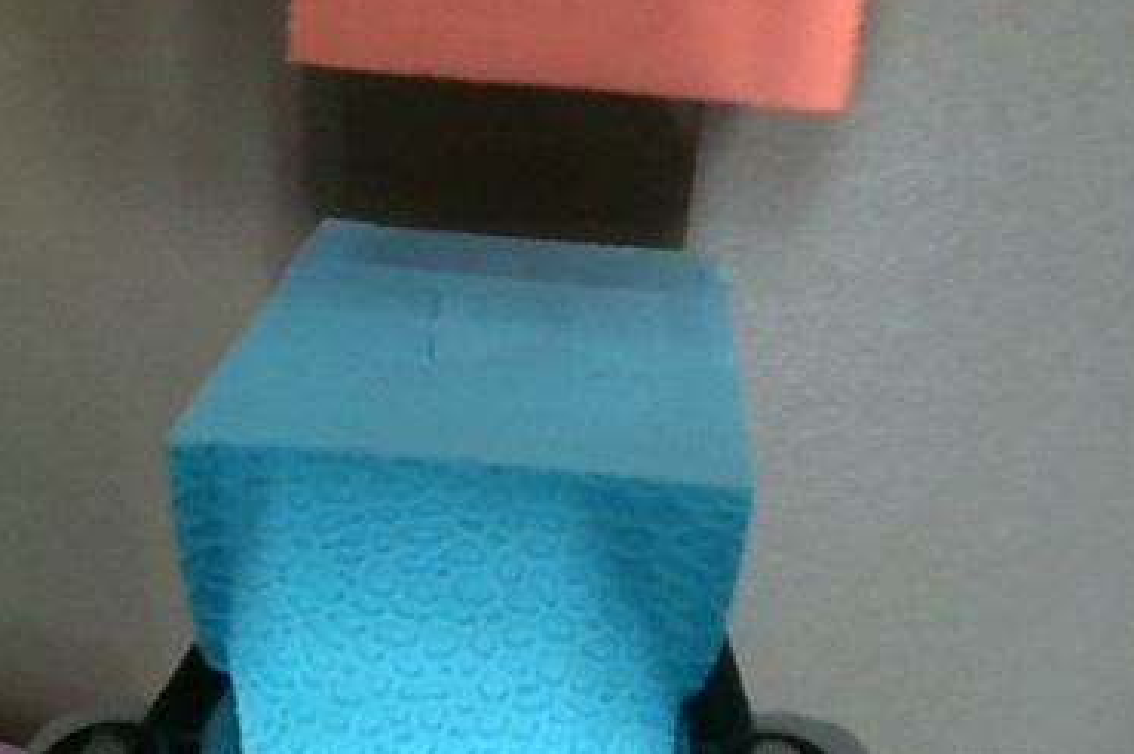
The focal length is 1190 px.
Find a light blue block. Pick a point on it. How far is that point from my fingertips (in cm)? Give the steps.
Where the fingertips would meet: pixel (471, 692), depth ≈ 16.4 cm
Light blue block: pixel (458, 467), depth ≈ 12.0 cm
Forward = object depth − fingertip depth = 12.0 − 16.4 = -4.4 cm
Right of the fingertips ≈ 0.1 cm
Down from the fingertips ≈ -4.0 cm
Straight-line distance = √(forward² + right² + down²) = √((-4.4)² + 0.1² + (-4.0)²) = 5.9 cm
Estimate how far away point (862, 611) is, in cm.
22.0
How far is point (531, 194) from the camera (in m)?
0.196
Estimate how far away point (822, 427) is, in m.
0.206
